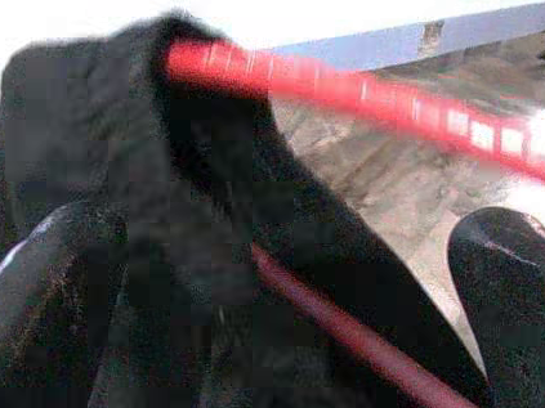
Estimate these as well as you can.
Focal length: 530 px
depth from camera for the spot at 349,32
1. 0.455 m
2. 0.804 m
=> 1
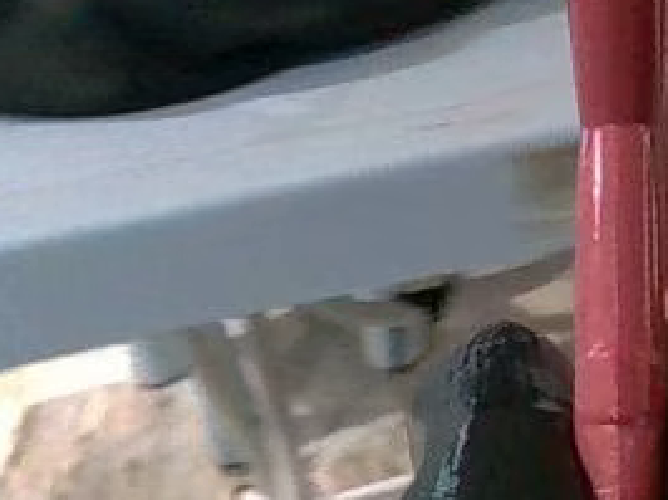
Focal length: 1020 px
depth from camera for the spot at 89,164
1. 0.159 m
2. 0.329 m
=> 2
